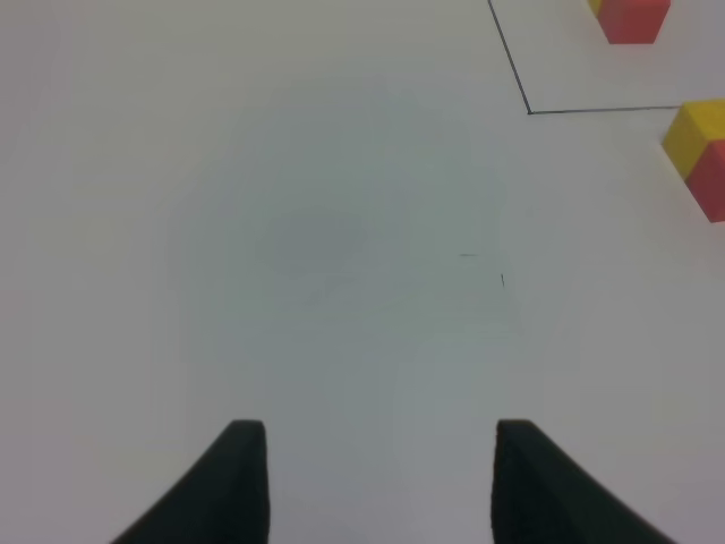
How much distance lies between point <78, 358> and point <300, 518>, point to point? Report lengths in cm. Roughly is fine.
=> approx. 13cm
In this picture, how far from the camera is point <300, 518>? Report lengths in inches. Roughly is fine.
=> approx. 11in
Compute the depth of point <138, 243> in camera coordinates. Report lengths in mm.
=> approx. 369mm
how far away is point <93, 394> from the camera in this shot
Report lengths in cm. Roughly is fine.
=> approx. 31cm
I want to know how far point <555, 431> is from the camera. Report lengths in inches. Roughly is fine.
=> approx. 12in
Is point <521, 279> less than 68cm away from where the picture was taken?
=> yep
